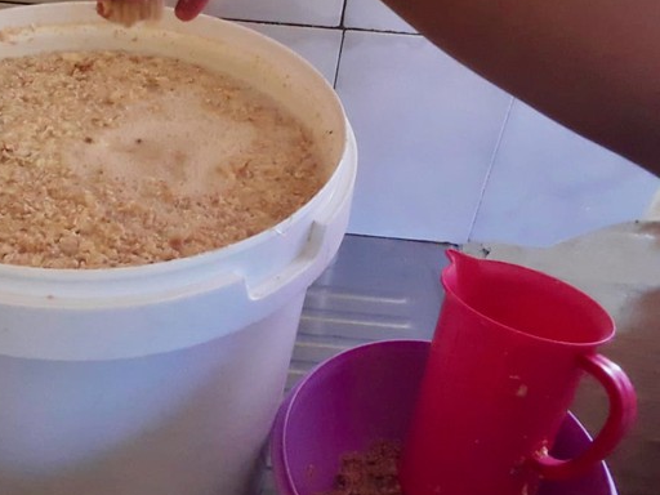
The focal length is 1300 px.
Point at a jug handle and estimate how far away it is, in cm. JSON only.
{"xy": [610, 427], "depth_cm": 77.2}
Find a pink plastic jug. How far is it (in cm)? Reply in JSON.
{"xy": [505, 393], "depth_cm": 78.1}
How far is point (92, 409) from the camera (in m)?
0.745
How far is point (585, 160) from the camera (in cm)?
107.0
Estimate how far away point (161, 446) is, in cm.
77.8
